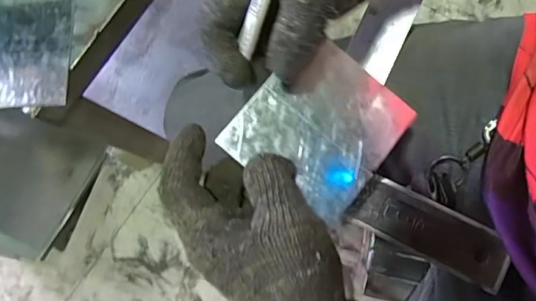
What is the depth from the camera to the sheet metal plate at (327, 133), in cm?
32.1
